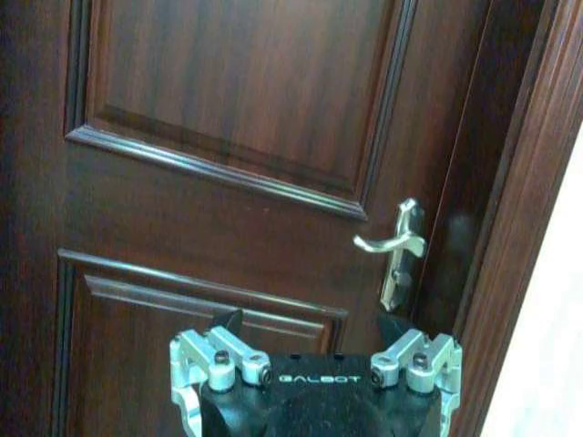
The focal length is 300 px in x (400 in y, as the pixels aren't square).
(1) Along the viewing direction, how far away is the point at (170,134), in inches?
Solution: 17.1 inches
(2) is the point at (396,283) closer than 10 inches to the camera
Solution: No
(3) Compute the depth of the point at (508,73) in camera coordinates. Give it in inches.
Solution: 16.0 inches
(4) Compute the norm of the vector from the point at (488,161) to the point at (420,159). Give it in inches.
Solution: 3.8 inches
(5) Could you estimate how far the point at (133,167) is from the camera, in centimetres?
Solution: 43.4 centimetres
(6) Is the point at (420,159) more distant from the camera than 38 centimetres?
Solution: Yes
